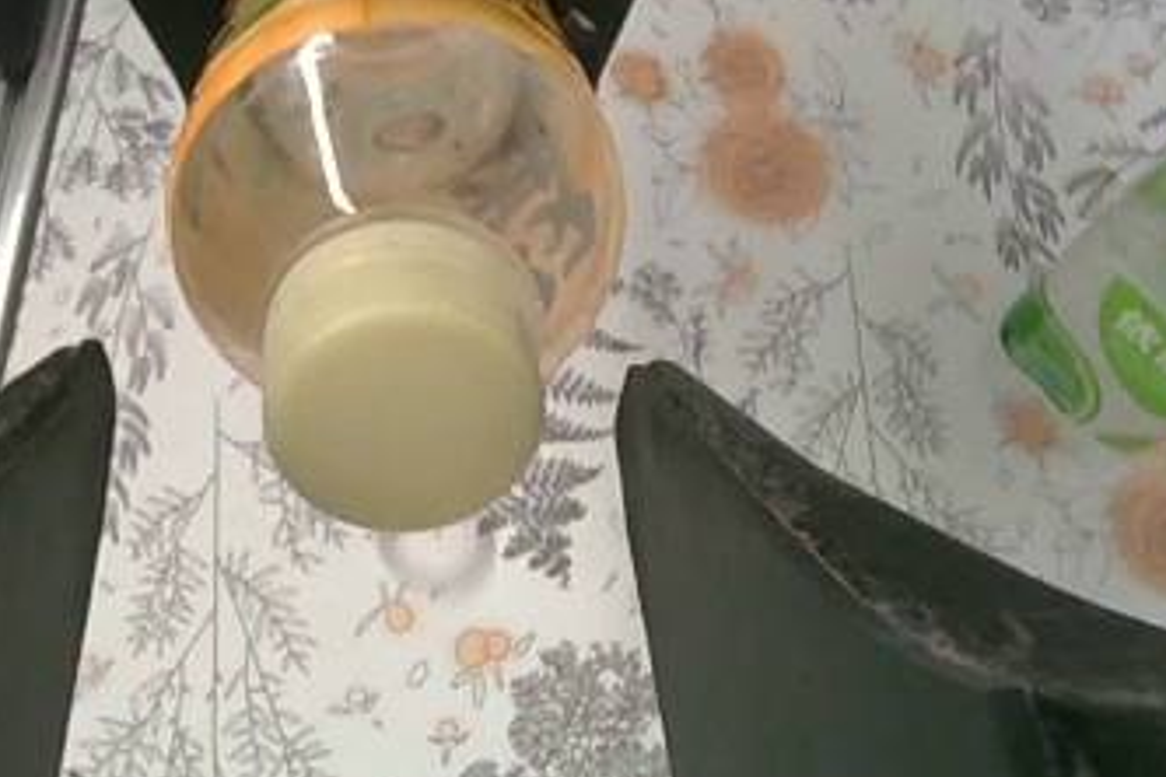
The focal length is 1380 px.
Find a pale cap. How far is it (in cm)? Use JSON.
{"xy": [407, 376], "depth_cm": 13.7}
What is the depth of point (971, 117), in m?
0.495
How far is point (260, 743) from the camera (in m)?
0.408
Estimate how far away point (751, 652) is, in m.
0.096
